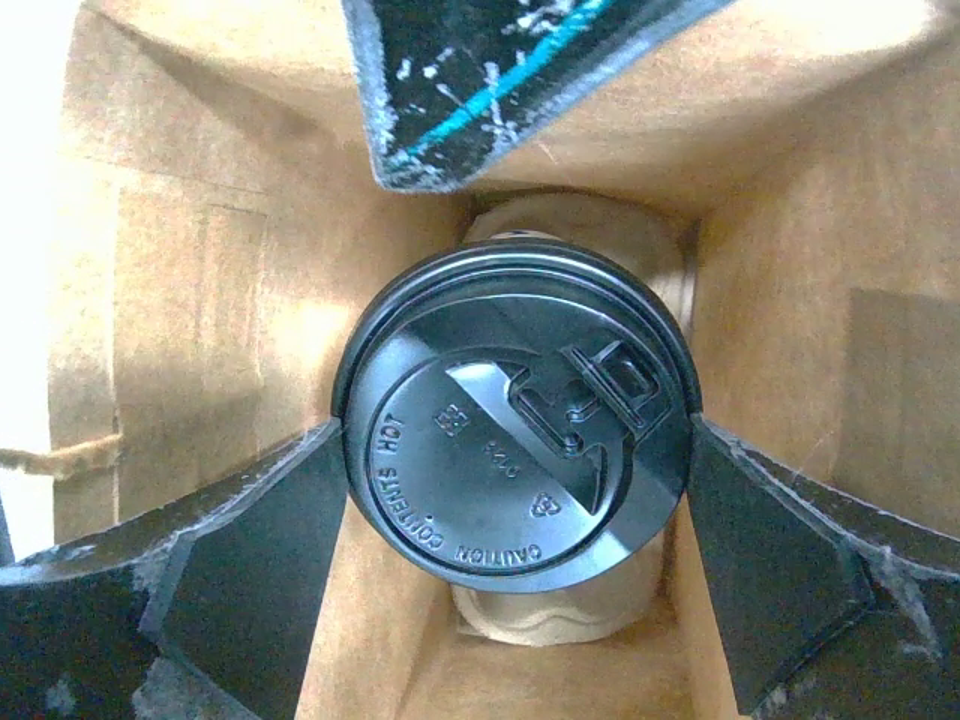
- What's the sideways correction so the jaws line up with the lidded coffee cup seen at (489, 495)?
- My estimate is 0.6 cm left.
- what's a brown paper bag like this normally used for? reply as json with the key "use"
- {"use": "carrying food, drinks or shopping"}
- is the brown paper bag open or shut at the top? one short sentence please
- the paper bag is open at the top.
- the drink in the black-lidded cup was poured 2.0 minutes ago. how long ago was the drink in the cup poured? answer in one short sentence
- it was poured 2.0 minutes ago.
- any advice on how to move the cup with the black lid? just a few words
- keep it level, don't squeeze hard
